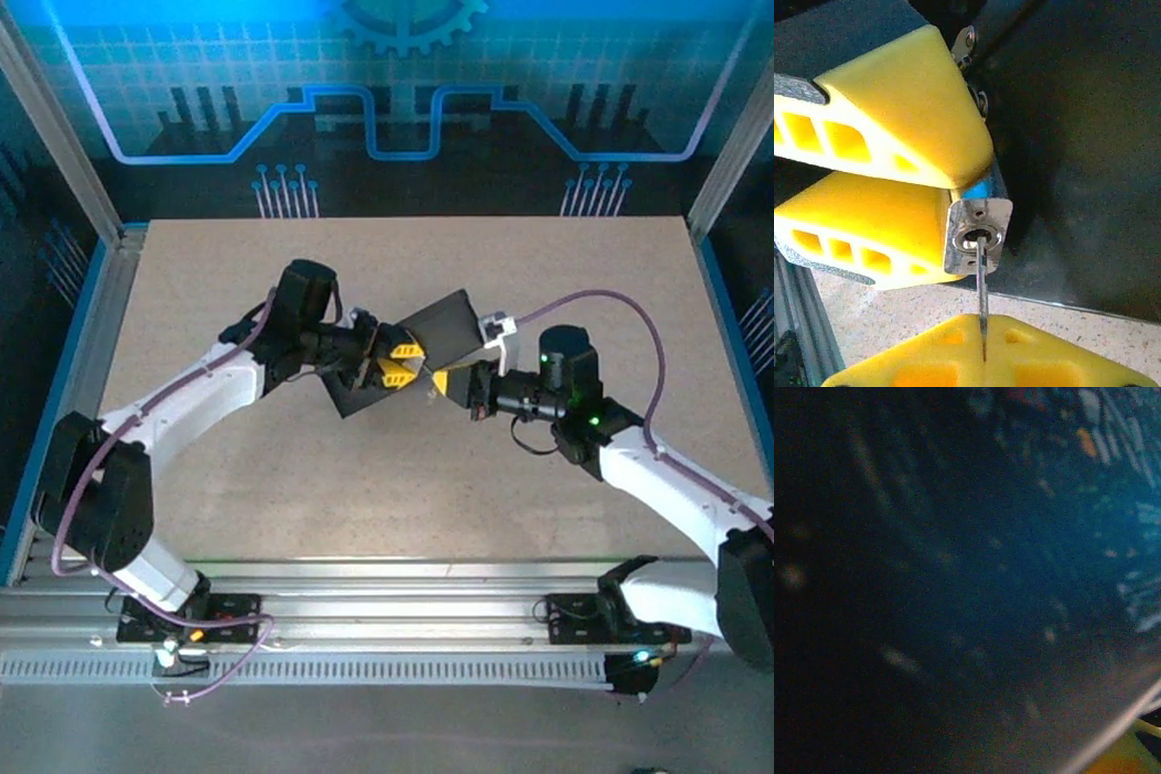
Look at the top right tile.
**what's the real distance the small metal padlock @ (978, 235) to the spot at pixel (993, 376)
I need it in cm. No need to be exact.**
4 cm

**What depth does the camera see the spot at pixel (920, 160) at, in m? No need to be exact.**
0.10 m

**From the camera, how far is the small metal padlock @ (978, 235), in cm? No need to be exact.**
11 cm

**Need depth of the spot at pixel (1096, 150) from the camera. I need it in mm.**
89 mm

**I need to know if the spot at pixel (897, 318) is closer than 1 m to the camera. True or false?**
True

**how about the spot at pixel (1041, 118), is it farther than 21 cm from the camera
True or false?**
False

